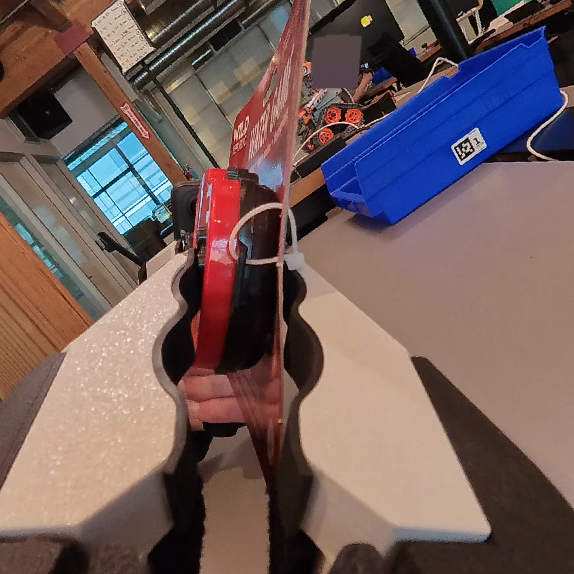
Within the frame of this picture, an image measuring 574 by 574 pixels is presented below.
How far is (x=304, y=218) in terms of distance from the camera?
0.949m

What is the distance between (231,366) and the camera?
0.452 feet

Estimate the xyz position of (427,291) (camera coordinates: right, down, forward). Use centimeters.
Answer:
(12.7, 0.6, 45.2)

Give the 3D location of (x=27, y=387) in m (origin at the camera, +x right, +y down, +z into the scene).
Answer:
(-0.047, 0.018, 0.080)

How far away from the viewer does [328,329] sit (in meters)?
0.102

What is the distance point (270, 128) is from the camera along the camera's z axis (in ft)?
0.495

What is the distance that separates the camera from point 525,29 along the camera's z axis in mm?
2576

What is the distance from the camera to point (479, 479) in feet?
0.236

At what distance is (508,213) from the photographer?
19.57 inches

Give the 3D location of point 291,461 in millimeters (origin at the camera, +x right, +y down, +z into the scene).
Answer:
(0, 28, 75)

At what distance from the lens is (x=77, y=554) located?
58 mm

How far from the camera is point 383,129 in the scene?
2.718ft
